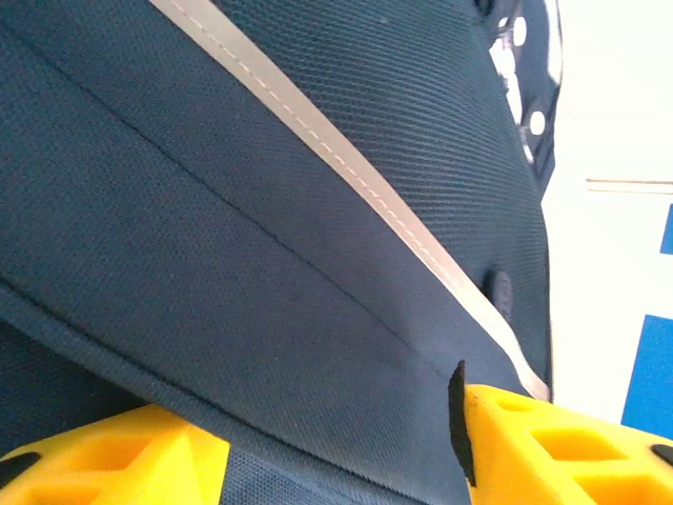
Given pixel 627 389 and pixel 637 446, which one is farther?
pixel 627 389

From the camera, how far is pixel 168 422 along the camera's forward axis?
0.073m

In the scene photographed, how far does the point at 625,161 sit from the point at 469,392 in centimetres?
79.1

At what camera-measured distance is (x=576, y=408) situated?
0.695 meters

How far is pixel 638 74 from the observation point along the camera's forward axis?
0.528 meters

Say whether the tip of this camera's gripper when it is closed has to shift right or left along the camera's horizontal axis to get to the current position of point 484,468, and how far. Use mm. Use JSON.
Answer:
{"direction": "right", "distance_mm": 25}

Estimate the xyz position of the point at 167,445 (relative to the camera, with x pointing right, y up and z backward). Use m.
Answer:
(-0.027, -0.031, -0.065)

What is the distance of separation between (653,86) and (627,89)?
2.8cm

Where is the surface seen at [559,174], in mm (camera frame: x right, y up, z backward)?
(348, 119, -643)

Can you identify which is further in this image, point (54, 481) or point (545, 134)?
point (545, 134)

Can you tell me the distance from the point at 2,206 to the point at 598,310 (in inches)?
33.43

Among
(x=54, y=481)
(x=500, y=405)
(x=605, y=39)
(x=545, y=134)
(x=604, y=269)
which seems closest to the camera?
(x=54, y=481)

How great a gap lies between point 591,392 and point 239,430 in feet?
2.581

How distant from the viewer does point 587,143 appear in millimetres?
683

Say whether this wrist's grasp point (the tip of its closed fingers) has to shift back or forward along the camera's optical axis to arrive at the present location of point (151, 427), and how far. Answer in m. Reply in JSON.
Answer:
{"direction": "back", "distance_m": 0.022}

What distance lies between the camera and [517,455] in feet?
0.204

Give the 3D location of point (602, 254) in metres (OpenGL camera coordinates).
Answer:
(0.488, -0.007, -0.756)

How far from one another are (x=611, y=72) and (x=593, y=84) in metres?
0.028

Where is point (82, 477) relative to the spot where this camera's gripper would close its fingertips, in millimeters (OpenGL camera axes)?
(-38, 2, 35)

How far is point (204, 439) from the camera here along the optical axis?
75mm

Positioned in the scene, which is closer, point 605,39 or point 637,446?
point 637,446

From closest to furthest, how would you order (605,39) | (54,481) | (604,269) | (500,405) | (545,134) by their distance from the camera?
(54,481) < (500,405) < (545,134) < (605,39) < (604,269)

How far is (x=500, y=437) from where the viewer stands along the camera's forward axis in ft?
0.224

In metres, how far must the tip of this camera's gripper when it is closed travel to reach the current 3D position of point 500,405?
0.033

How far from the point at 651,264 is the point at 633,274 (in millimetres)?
31

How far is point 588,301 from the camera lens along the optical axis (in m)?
0.740

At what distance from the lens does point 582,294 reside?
75.0 centimetres
